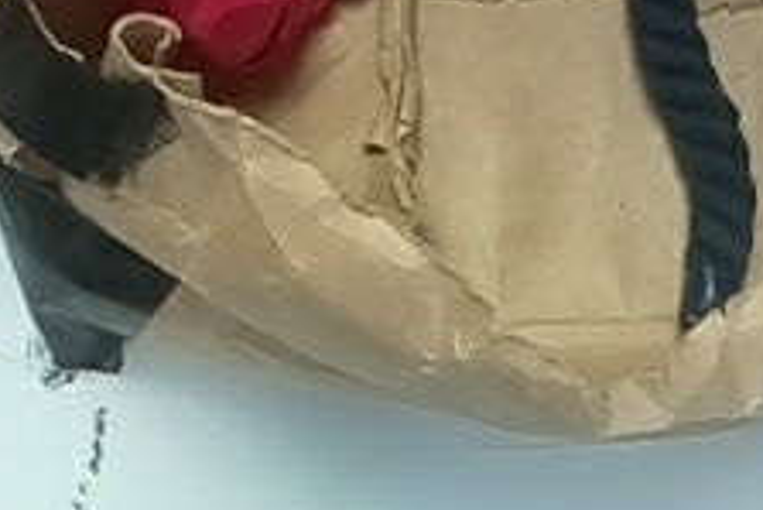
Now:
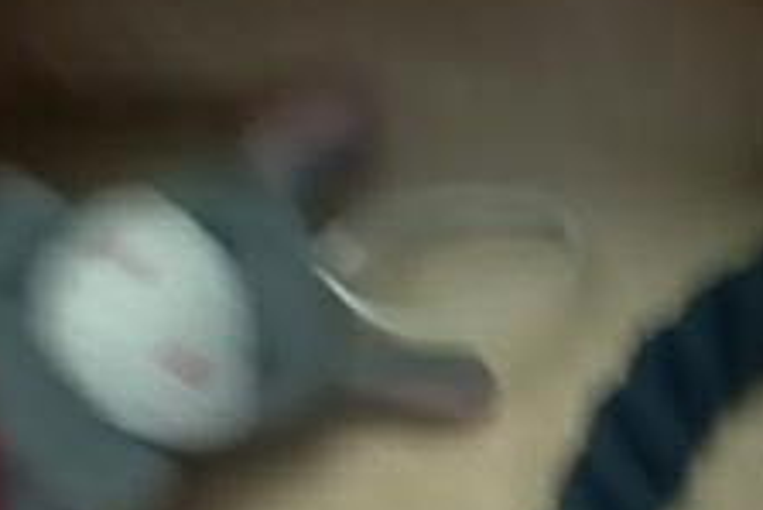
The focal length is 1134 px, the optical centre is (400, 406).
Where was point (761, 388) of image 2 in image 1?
out of view
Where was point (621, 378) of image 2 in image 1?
out of view
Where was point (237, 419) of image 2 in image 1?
out of view
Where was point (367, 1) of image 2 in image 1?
out of view
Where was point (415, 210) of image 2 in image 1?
out of view
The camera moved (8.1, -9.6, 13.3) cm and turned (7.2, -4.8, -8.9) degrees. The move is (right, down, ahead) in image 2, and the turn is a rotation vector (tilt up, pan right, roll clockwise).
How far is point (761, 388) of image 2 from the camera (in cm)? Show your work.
Match in image 1: out of view, so can't triangulate
Depth by eye ≈ 17.3 cm
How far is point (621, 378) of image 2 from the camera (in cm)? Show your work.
Match in image 1: out of view, so can't triangulate
Depth by eye ≈ 17.0 cm
